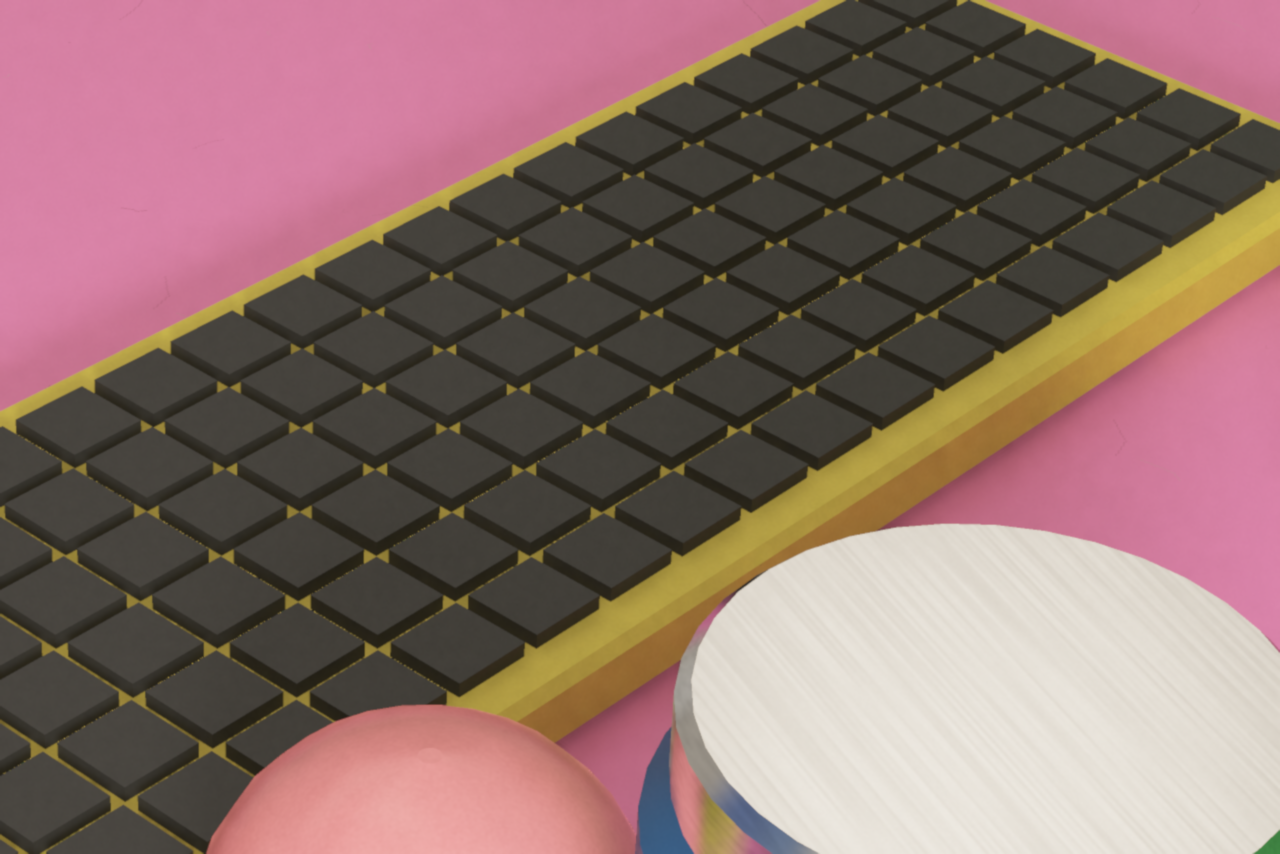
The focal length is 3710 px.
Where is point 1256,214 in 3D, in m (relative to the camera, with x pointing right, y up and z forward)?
(0.127, 0.044, 0.764)

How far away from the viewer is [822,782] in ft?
1.417

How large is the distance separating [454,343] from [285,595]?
90 mm

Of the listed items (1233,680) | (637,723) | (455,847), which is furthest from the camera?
(637,723)

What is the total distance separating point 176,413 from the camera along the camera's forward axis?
2.237 ft

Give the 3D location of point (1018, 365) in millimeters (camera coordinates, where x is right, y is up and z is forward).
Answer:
(73, 12, 711)

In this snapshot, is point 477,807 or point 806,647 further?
point 477,807

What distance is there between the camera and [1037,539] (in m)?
0.476

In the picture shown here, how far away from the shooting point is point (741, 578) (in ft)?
2.140

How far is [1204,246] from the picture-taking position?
0.752m

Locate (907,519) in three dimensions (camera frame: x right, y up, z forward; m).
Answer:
(0.050, -0.017, 0.690)

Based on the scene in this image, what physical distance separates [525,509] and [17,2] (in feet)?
0.820

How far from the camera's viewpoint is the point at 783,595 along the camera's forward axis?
0.463 metres

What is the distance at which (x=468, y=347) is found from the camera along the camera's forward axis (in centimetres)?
70.1

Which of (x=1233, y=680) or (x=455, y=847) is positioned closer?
(x=1233, y=680)

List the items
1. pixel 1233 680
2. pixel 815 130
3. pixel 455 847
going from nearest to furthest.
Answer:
pixel 1233 680 → pixel 455 847 → pixel 815 130

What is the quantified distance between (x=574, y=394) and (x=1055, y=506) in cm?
9.3

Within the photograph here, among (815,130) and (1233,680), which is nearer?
(1233,680)

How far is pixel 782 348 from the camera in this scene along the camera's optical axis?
706 mm

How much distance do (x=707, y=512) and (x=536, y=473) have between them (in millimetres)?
33

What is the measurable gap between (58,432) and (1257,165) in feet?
0.864

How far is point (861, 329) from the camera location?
71.3 cm

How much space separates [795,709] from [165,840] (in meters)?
0.166
